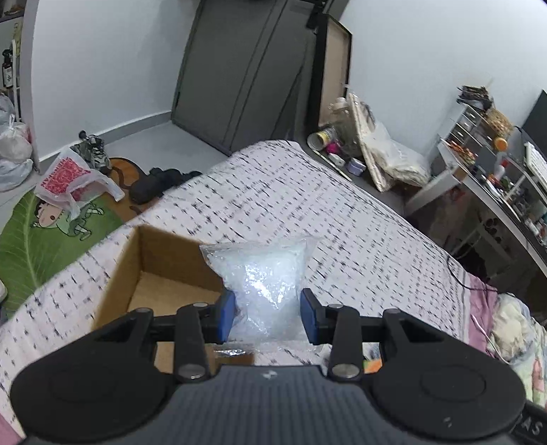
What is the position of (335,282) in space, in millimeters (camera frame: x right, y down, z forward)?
(106, 102, 438)

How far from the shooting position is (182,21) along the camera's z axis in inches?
41.79

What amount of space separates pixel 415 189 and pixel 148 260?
87.2cm

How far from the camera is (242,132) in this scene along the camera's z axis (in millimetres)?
1378

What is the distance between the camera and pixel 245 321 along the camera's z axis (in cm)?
13.9

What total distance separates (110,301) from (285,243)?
0.628ft

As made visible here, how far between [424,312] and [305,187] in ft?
1.287

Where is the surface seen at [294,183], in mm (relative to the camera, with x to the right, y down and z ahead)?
(48, -89, 607)

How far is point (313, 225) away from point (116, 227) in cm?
74.3

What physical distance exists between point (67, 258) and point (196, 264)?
0.722m

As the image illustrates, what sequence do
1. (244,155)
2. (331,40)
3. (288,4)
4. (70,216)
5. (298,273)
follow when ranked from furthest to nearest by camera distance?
(288,4)
(70,216)
(331,40)
(244,155)
(298,273)

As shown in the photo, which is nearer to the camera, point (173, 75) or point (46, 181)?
point (46, 181)

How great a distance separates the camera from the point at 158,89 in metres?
1.285

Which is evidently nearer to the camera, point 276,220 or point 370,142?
point 276,220

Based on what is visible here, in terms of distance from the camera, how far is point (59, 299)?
24.4cm

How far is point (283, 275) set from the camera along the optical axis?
151mm

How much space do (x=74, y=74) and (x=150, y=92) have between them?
1.727 ft

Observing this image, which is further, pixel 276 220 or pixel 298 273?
pixel 276 220

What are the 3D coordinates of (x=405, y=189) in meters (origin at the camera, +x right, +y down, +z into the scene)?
(0.494, -0.125, 0.898)

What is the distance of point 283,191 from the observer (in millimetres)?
568

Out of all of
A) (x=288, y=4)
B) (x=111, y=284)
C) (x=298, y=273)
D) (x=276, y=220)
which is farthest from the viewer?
(x=288, y=4)

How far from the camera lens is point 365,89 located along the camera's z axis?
0.989 metres

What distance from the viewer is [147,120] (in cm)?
135.5
